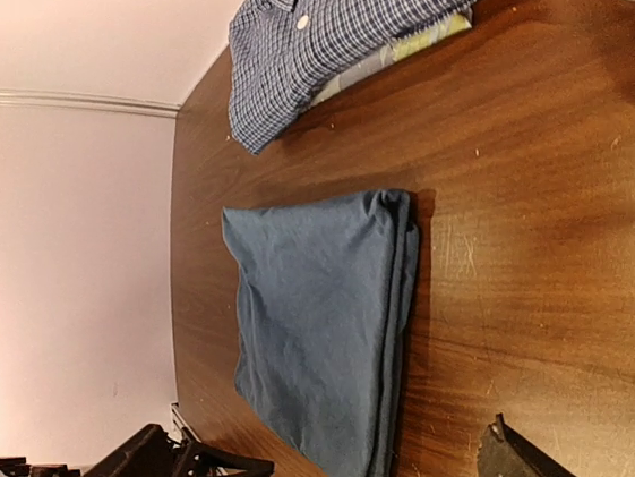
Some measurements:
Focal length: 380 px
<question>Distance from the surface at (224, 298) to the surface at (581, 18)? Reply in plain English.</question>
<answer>The estimated distance from the surface at (224, 298) to the surface at (581, 18) is 503 mm.</answer>
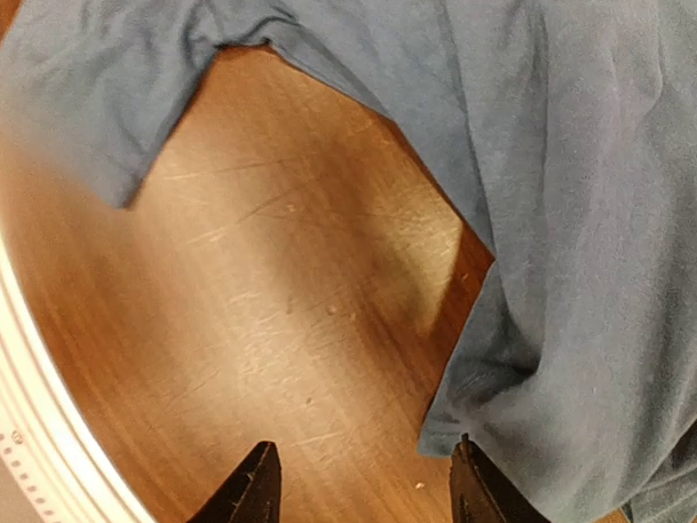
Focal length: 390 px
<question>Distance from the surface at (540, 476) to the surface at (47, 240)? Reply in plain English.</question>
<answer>The estimated distance from the surface at (540, 476) to the surface at (47, 240) is 257 mm.</answer>
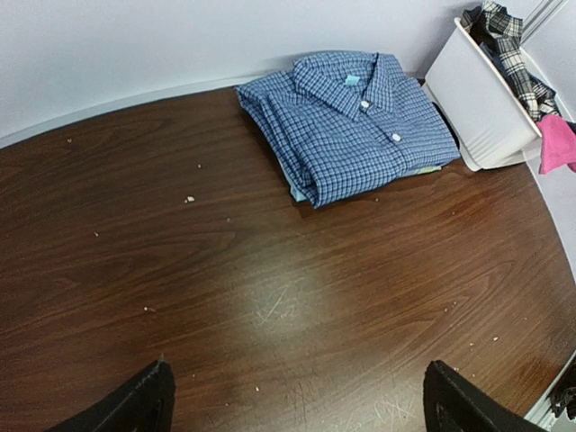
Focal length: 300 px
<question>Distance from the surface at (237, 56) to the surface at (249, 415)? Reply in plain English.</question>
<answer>The estimated distance from the surface at (237, 56) to the surface at (249, 415) is 488 mm.</answer>
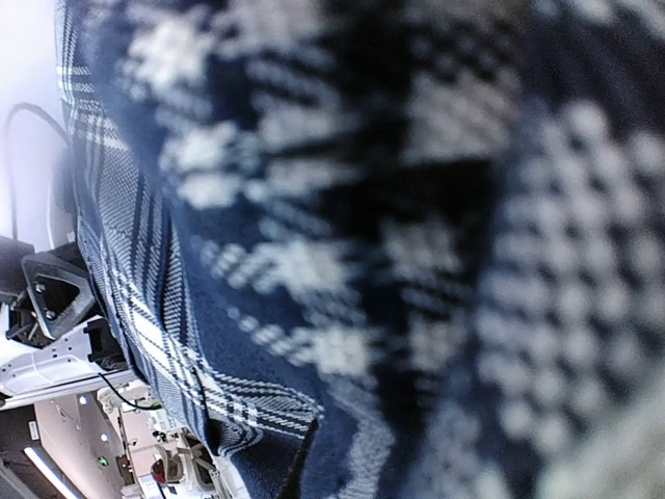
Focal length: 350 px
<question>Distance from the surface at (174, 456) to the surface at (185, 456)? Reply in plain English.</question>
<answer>The estimated distance from the surface at (174, 456) to the surface at (185, 456) is 83 mm.</answer>
